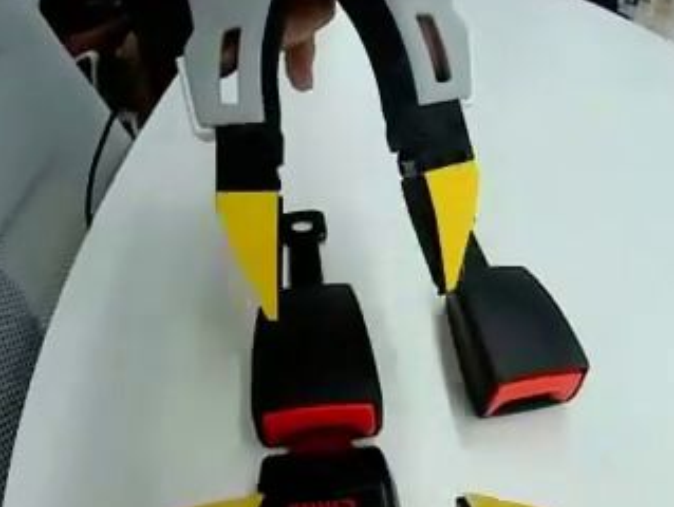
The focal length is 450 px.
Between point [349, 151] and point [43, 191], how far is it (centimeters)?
Approximately 24.9 cm.
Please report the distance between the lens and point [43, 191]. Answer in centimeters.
Approximately 29.4 cm.
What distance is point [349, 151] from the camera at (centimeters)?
Approximately 36.4 cm.
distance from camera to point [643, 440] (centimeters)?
Approximately 16.7 cm.
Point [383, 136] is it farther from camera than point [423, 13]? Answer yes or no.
Yes.
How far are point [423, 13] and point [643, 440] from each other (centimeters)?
Approximately 21.2 cm.
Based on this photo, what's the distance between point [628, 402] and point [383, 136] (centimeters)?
Approximately 28.7 cm.
